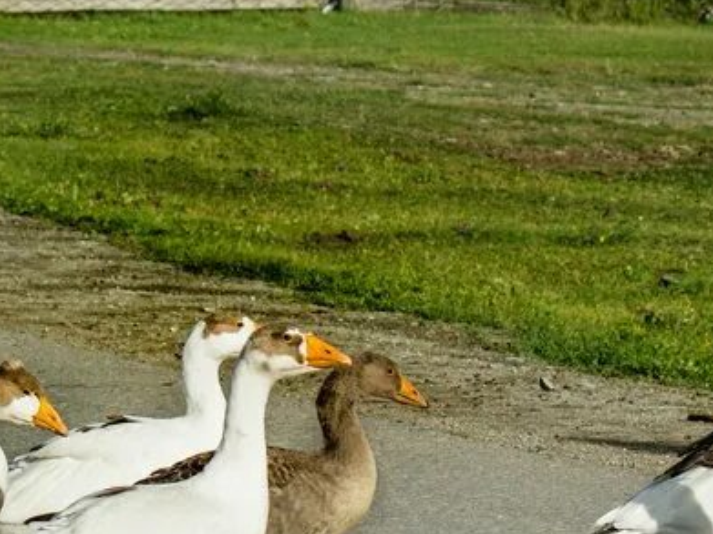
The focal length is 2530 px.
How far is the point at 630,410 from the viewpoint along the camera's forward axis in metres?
11.6

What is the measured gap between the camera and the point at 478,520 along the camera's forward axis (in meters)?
9.76

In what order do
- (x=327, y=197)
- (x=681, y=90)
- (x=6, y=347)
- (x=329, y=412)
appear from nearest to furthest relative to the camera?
(x=329, y=412)
(x=6, y=347)
(x=327, y=197)
(x=681, y=90)

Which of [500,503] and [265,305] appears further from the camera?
[265,305]

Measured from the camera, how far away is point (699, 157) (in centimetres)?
1894

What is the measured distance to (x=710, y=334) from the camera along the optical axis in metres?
13.0

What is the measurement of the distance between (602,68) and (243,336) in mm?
15679

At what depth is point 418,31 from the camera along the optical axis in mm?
27328

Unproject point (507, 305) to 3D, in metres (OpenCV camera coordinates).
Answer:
(0.82, 0.21, 13.75)

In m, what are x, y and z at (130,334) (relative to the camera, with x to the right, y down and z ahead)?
(-1.18, 0.35, 13.19)

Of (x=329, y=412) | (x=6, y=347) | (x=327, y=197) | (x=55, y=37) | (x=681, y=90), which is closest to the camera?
(x=329, y=412)

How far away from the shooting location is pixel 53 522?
7.26 m

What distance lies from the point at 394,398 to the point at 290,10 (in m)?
21.2

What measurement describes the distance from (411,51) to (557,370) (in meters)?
13.3

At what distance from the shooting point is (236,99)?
2140cm

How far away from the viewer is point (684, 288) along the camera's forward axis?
1422cm

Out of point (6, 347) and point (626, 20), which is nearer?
point (6, 347)

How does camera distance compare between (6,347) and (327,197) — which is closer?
(6,347)

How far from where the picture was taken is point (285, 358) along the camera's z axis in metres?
7.60

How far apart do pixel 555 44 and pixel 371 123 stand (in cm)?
628

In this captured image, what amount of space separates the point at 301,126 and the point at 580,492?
10310 millimetres

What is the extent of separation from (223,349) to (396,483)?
6.36 feet

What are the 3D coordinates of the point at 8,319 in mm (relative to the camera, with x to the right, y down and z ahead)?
(-1882, 286, 13600)
